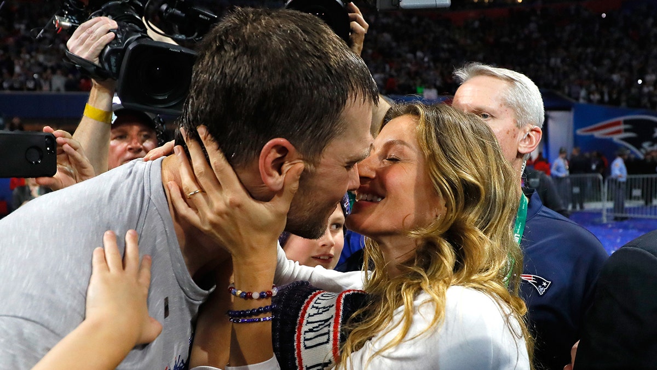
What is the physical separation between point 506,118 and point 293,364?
1.50m

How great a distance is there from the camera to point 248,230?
1.31 meters

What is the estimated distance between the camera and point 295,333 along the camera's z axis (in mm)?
1539

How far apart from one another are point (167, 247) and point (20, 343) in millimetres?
342

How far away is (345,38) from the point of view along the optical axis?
89.1 inches

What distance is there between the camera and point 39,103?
1220 centimetres

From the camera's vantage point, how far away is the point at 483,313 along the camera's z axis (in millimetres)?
1324

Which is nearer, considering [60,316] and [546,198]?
[60,316]

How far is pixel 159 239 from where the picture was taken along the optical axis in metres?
1.25

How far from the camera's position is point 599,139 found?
1630cm

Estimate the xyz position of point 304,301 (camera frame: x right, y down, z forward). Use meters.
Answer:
(-0.07, 0.32, 1.63)

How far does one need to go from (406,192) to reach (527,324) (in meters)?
0.64

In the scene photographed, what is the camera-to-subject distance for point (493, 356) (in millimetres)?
1312

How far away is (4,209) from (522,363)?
1004 cm

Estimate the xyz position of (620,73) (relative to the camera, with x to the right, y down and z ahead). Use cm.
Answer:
(921, -351, 1867)

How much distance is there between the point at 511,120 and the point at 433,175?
104 cm

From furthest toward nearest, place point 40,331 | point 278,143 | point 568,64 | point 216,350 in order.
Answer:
point 568,64 → point 216,350 → point 278,143 → point 40,331

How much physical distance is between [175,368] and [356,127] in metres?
0.68

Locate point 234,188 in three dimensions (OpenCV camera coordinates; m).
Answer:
(-0.20, 0.01, 1.27)

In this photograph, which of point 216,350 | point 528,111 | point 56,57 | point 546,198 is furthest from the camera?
point 56,57

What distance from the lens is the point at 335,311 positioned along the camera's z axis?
1578 millimetres

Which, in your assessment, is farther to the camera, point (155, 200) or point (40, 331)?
point (155, 200)

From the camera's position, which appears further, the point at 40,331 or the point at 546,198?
the point at 546,198
